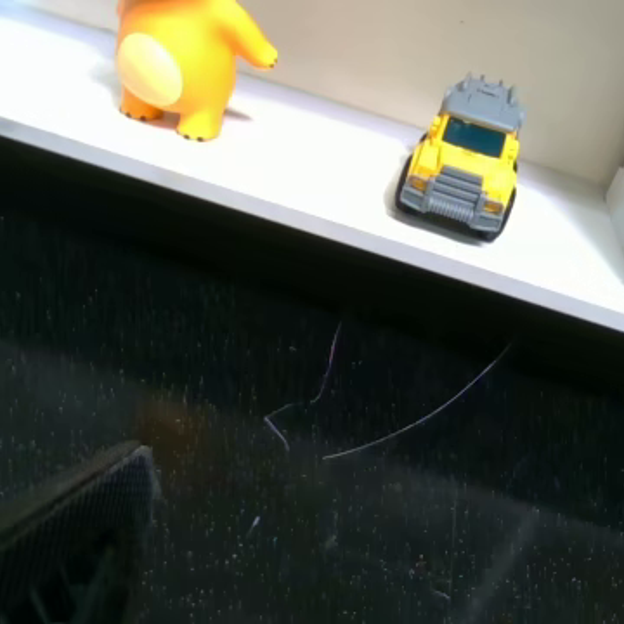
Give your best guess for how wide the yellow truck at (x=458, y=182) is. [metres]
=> Somewhere near 0.053 m.
